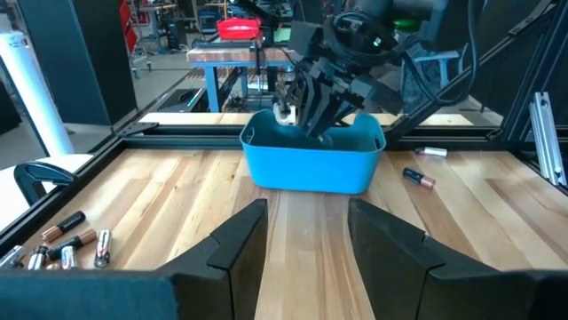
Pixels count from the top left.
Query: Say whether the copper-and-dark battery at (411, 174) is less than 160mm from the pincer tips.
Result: No
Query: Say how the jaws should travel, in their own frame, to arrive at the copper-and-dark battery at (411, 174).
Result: Right by 186mm, down by 116mm, forward by 321mm
